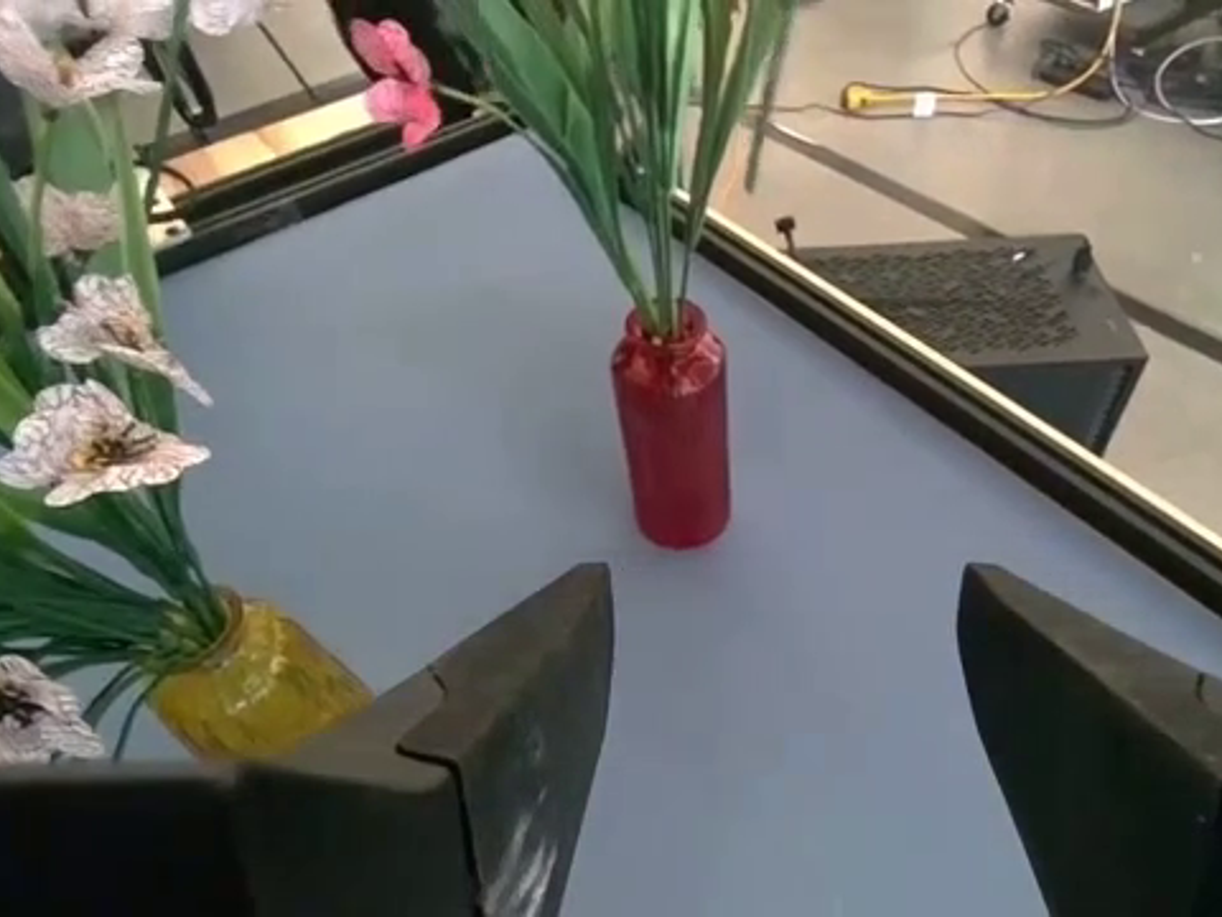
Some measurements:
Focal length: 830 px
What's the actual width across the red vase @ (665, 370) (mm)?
Around 48mm.

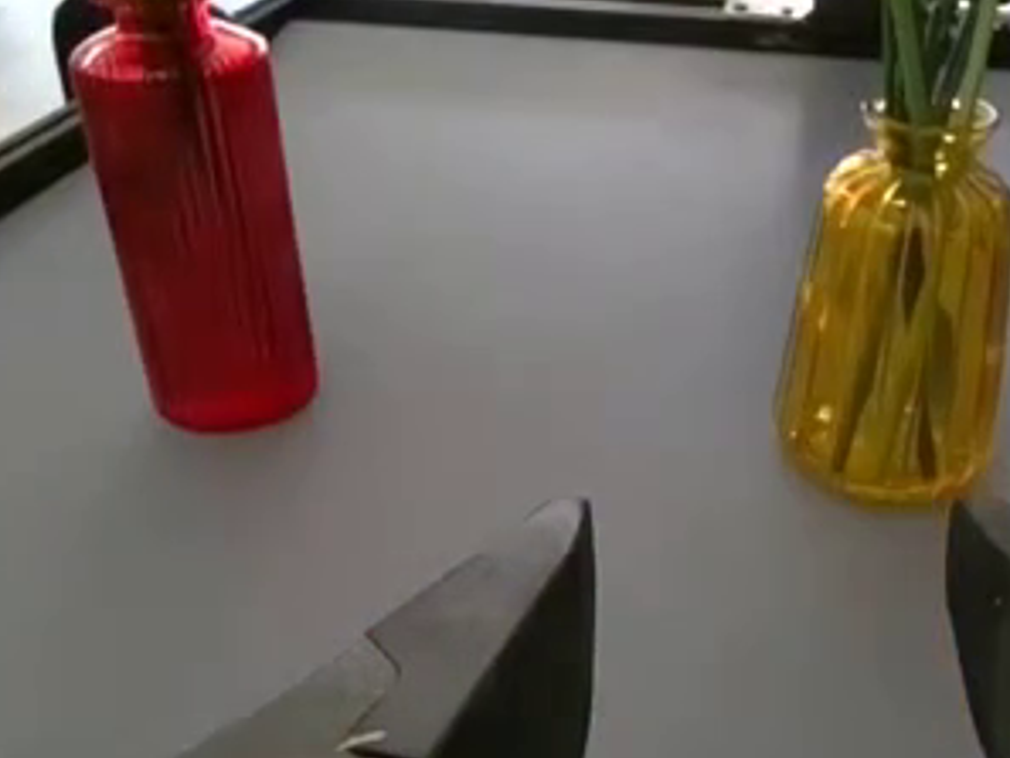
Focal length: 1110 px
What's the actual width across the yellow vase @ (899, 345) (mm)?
Around 58mm.

